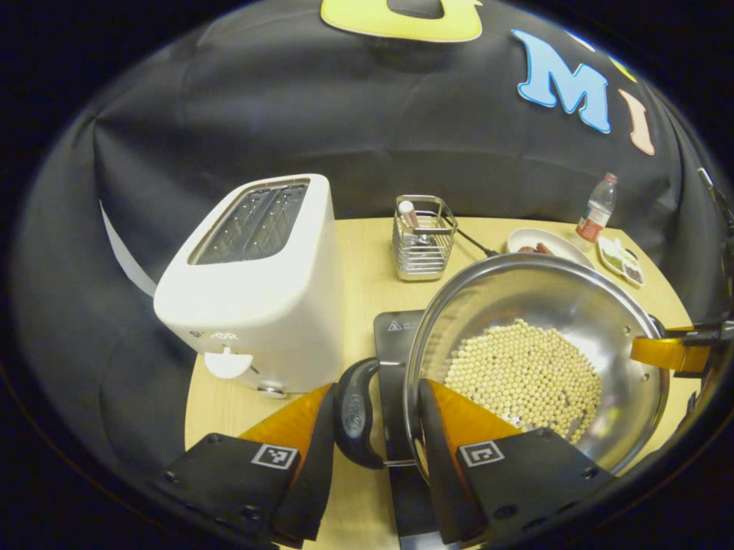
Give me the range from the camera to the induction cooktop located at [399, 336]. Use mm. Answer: 245 millimeters
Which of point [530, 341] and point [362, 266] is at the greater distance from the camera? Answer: point [362, 266]
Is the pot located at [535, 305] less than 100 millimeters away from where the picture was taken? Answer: no
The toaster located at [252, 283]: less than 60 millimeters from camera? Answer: no
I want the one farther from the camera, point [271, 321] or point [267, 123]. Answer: point [267, 123]
